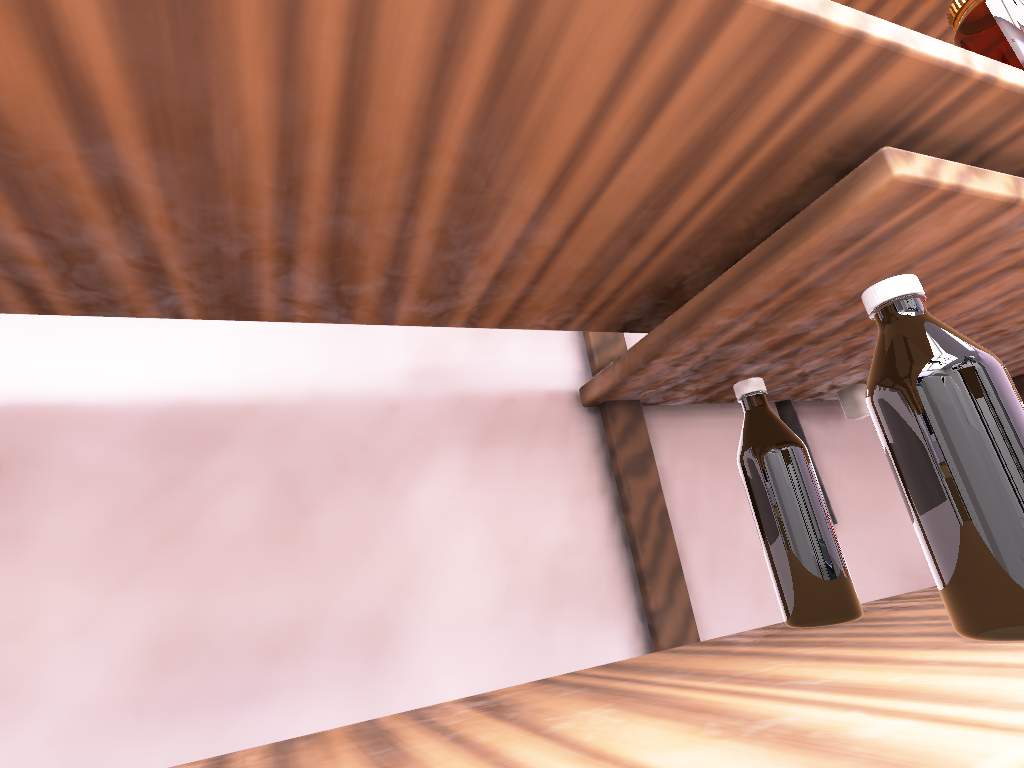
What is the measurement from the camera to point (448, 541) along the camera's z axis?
66.6cm

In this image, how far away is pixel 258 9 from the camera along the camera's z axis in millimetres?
296

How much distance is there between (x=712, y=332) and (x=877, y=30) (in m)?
0.29

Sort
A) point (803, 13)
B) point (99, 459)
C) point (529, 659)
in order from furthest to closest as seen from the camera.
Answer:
1. point (529, 659)
2. point (99, 459)
3. point (803, 13)

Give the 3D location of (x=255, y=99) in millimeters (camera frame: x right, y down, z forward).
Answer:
(-151, -168, 345)

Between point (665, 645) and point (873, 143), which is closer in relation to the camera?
point (873, 143)

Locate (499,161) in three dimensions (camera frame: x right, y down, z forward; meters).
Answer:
(-0.009, -0.162, 0.427)

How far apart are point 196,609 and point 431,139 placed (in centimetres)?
47.7

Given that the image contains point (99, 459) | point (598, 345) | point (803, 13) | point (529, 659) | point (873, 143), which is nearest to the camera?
point (803, 13)

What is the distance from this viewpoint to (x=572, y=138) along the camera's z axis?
417mm

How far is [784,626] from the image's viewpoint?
0.64 metres

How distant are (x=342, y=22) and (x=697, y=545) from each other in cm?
71.6

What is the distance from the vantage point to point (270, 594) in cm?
58.0

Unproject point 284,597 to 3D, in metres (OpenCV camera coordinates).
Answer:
(-0.227, 0.213, 0.584)

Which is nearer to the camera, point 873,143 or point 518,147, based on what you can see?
point 518,147

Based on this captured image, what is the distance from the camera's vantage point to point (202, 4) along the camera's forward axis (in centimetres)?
29.0

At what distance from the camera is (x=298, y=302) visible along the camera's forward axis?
22.16 inches

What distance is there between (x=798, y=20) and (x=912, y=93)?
0.466ft

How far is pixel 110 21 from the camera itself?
290 mm

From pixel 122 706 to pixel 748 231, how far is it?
716 mm

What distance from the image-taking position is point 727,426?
0.89 meters

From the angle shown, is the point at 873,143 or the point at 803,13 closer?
the point at 803,13

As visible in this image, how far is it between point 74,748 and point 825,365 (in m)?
0.91
